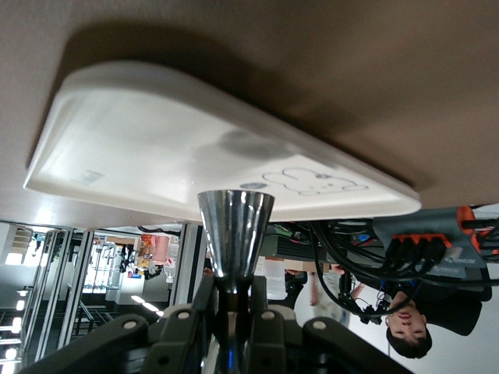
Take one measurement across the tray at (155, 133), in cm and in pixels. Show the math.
Actual size ≈ 20.3 cm
Edge pixels: (48, 118), (418, 197)
Size in pixels = √((418 − 48)² + (197 − 118)²) = 378 px
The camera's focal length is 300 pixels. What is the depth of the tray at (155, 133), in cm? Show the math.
Distance = focal length × actual size ÷ size in pixels = 300 × 20.3 ÷ 378 = 16.1 cm
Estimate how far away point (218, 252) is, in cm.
14.1
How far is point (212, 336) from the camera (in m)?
0.143
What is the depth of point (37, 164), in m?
0.219
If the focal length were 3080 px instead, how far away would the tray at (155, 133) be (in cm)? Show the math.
Distance = focal length × actual size ÷ size in pixels = 3080 × 20.3 ÷ 378 = 165.4 cm
